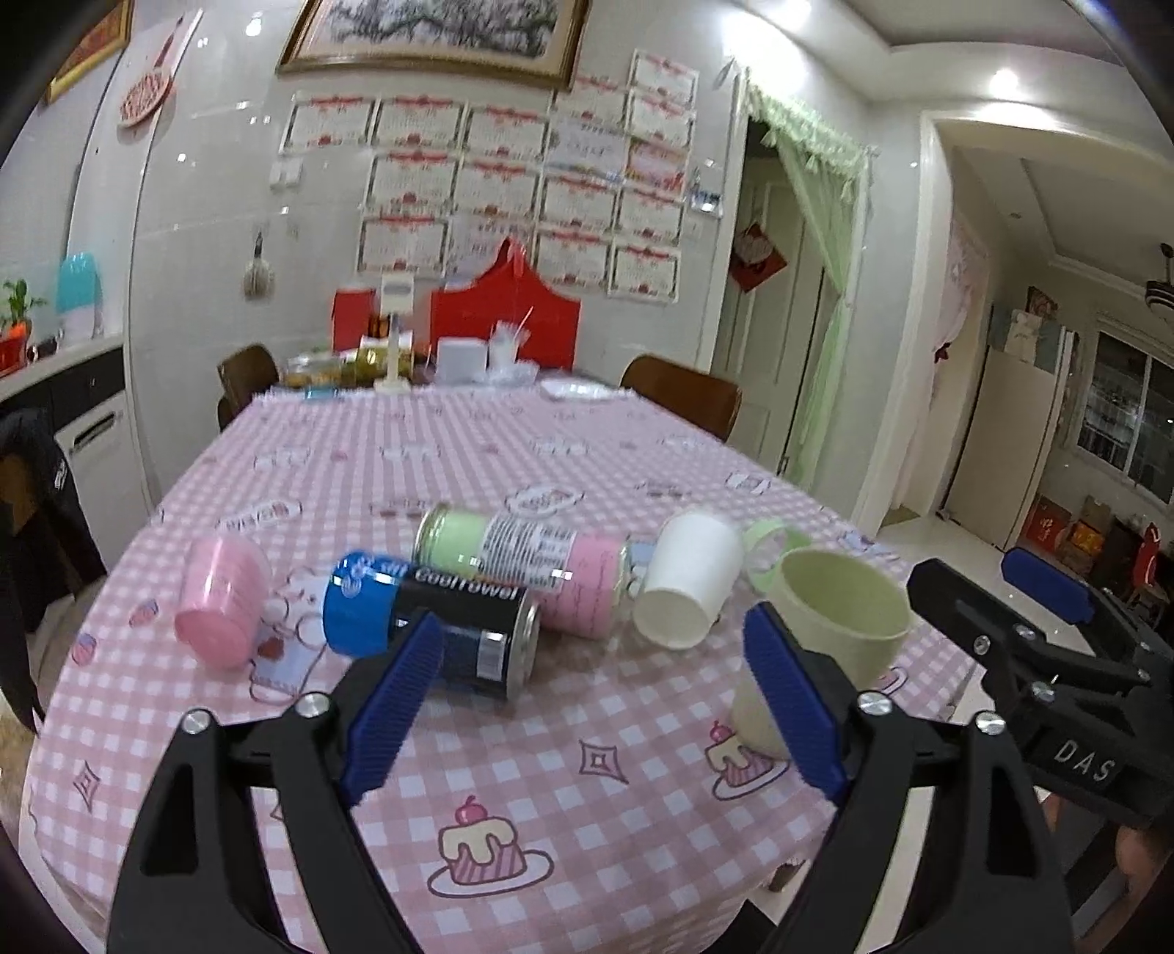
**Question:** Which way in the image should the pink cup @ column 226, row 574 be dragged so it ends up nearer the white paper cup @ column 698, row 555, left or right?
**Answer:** right

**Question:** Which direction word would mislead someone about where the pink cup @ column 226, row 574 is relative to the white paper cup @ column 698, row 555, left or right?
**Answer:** right

